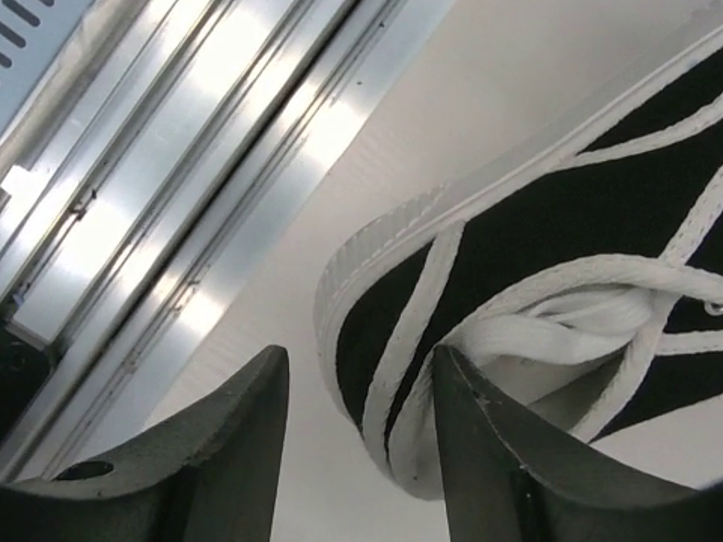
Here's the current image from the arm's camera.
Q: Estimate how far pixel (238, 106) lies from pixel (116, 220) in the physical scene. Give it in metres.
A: 0.080 m.
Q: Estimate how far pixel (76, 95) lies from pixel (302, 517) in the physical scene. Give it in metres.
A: 0.239 m.
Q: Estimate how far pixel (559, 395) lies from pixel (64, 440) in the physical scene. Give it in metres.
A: 0.259 m.
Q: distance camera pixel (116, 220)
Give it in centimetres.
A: 28.4 cm.
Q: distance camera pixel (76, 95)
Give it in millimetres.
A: 272 mm.
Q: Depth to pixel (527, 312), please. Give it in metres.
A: 0.141 m.
